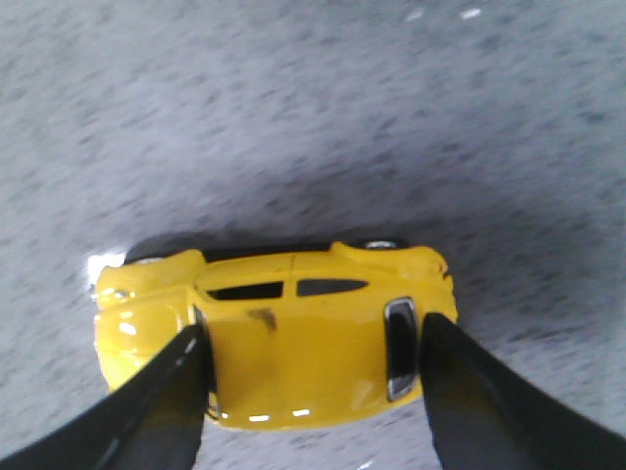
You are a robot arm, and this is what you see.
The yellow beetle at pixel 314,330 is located 1.1 cm from the end effector's fingertips.
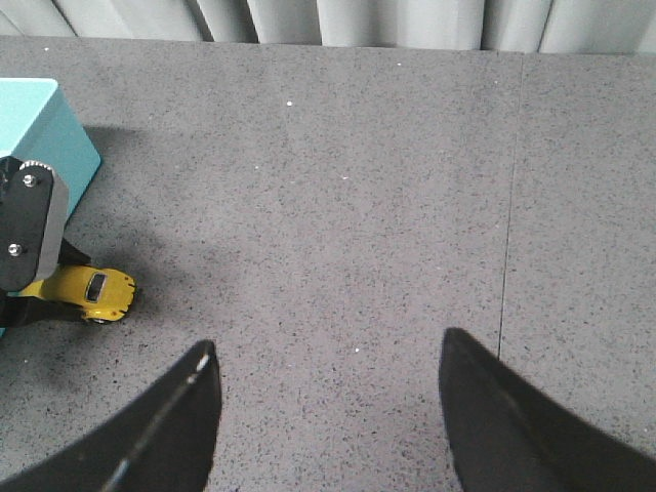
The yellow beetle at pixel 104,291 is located 36.3 cm from the end effector's fingertips.
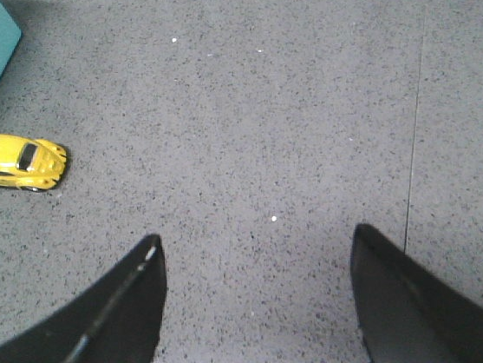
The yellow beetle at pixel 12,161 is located 33.2 cm from the end effector's fingertips.
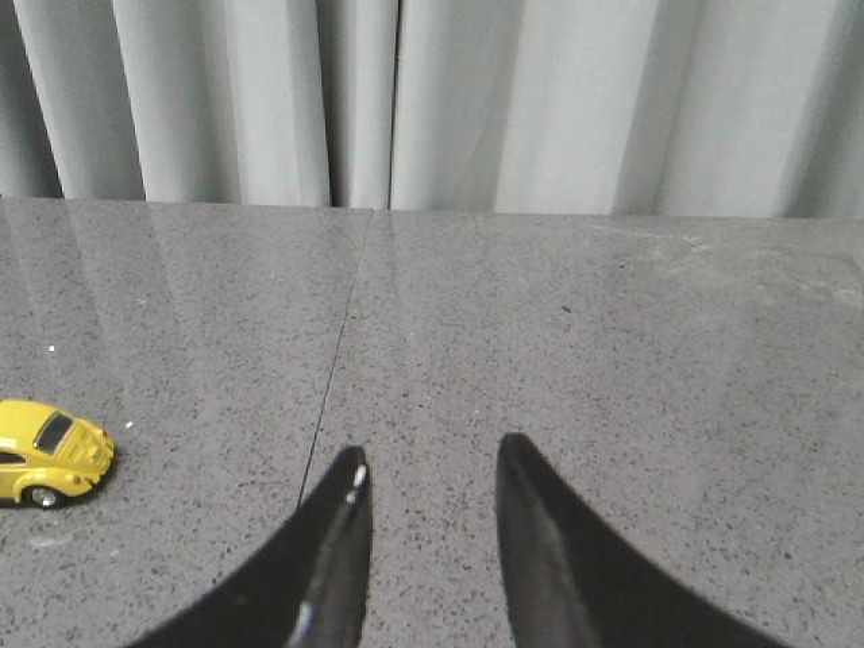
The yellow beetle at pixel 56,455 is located 28.6 cm from the end effector's fingertips.
